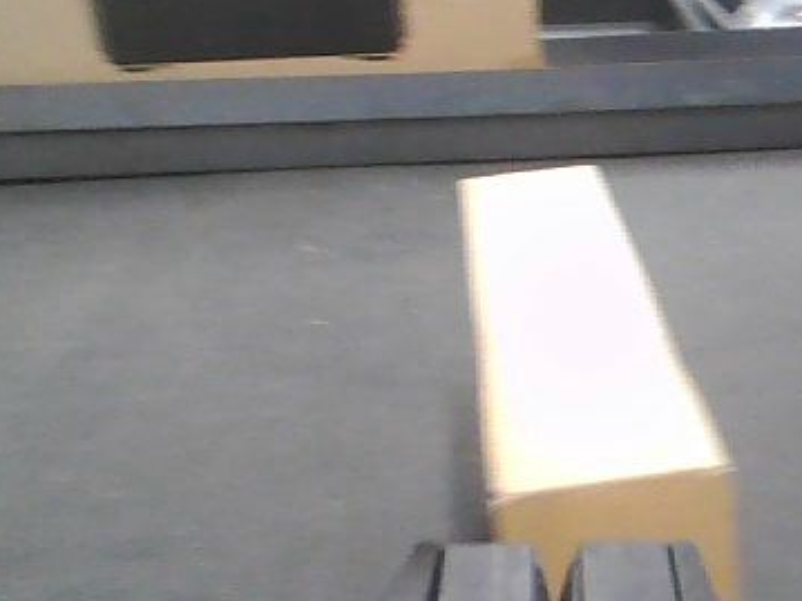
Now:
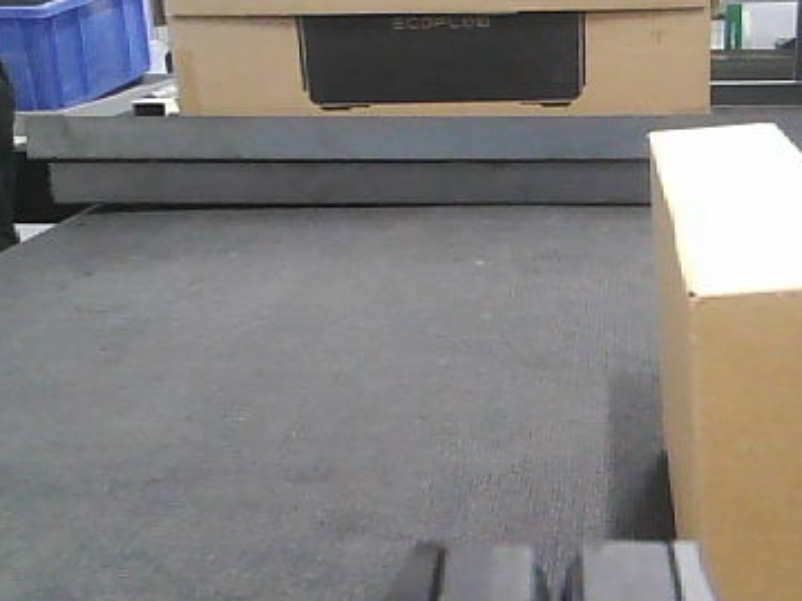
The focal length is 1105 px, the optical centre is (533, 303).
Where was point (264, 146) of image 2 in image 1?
[63, 116]
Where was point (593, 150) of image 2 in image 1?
[422, 109]
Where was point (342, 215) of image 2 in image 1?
[159, 188]
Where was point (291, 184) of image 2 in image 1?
[98, 155]
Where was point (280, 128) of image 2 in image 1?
[78, 97]
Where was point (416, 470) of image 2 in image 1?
[252, 532]
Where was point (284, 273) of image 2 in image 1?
[97, 272]
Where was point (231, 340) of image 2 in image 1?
[42, 368]
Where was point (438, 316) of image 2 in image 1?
[269, 321]
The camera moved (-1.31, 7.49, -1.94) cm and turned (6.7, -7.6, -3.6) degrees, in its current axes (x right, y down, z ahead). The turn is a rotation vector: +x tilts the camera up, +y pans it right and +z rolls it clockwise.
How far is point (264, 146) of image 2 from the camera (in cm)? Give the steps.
Same point in image 1: (63, 116)
Lens distortion: small
With the camera's turn undone = (63, 116) rotated by (-6.7, 7.6, 3.6) degrees = (241, 229)
Parallax in y = 229 − 146 = 83 px
Pixels from centre = 229 − 303 = -74 px
Depth = (focal length × move down − pixels from centre × move ahead) / parallax = (1105 × 7.49 − (-74) × (-1.94)) / 83 = (8276.45 − 143.56) / 83 = 8132.89 / 83 = 98.0 cm
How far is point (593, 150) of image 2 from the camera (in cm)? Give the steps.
Same point in image 1: (422, 109)
Lens distortion: small
With the camera's turn undone = (422, 109) rotated by (-6.7, 7.6, 3.6) degrees = (578, 239)
Parallax in y = 239 − 150 = 89 px
Pixels from centre = 239 − 303 = -64 px
Depth = (focal length × move down − pixels from centre × move ahead) / parallax = (1105 × 7.49 − (-64) × (-1.94)) / 89 = (8276.45 − 124.16) / 89 = 8152.29 / 89 = 91.6 cm
